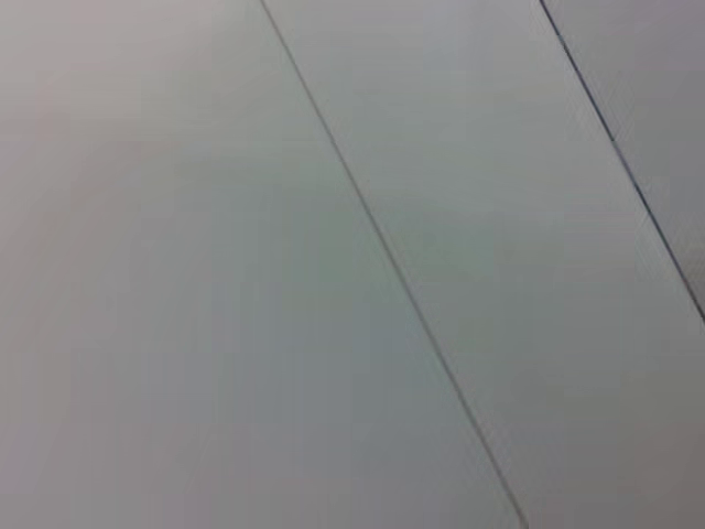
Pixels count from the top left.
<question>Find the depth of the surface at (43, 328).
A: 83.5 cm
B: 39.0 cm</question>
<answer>B</answer>
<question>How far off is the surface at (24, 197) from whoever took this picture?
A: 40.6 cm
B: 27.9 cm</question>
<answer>A</answer>
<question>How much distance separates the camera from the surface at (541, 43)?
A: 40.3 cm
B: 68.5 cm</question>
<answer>B</answer>
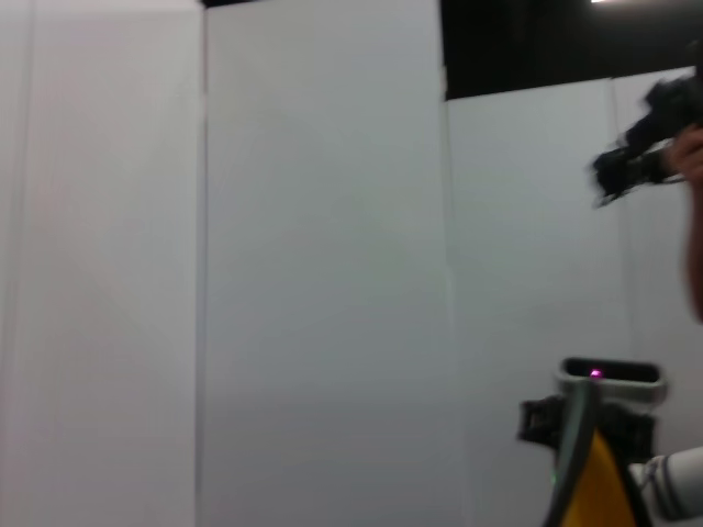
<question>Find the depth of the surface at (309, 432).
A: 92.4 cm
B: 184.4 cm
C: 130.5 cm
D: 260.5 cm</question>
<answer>A</answer>
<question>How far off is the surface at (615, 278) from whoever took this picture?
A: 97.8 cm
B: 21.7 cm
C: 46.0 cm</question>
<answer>A</answer>
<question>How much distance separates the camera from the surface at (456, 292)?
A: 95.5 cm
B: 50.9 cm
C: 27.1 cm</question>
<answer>A</answer>
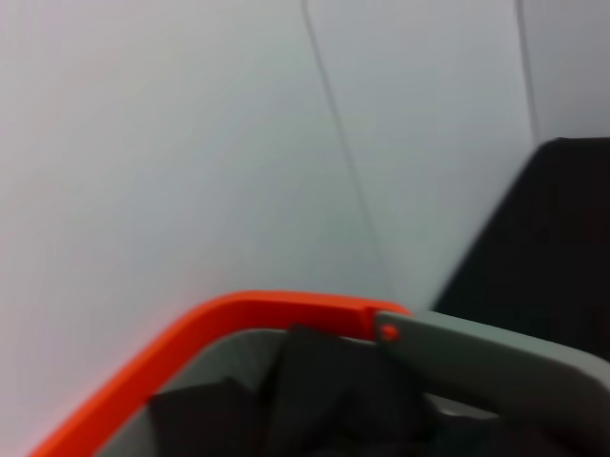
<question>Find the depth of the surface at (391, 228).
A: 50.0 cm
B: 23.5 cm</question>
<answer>A</answer>
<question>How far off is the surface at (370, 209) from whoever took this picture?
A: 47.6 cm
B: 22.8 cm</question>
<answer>A</answer>
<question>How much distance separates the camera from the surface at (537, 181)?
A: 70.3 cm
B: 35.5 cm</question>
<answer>A</answer>
